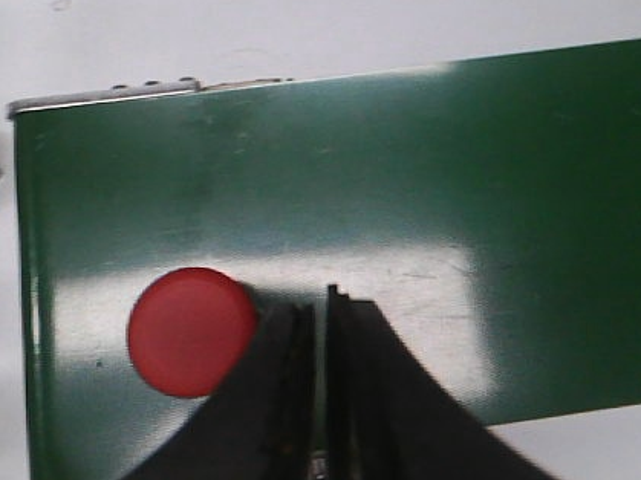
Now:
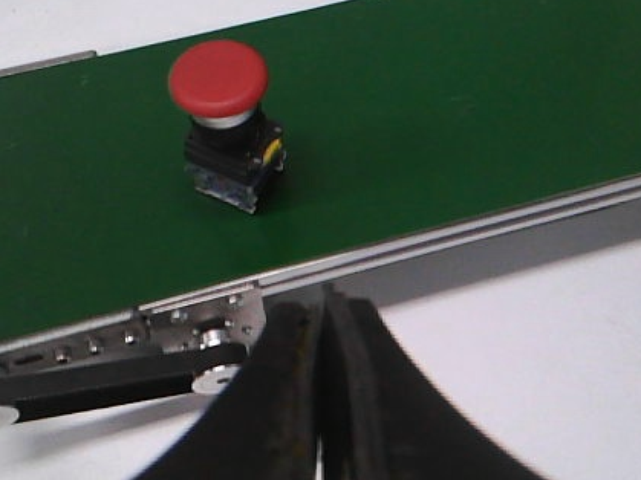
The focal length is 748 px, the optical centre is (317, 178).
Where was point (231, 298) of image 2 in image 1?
hidden
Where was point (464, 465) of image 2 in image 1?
on the gripper
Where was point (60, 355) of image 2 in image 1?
out of view
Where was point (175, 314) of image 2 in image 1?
hidden
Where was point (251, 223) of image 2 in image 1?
hidden
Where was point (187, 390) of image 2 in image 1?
out of view
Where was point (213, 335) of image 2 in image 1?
hidden
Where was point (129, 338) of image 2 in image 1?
out of view
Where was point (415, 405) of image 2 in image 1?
on the gripper
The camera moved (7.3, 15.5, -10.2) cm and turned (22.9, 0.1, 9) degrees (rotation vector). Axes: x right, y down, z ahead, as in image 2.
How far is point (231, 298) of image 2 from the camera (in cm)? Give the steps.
Match in image 1: hidden, so can't triangulate
Depth ≈ 32.0 cm
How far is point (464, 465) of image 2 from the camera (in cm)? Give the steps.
Match in image 1: it moves with the camera, so can't triangulate
Depth ≈ 7.1 cm
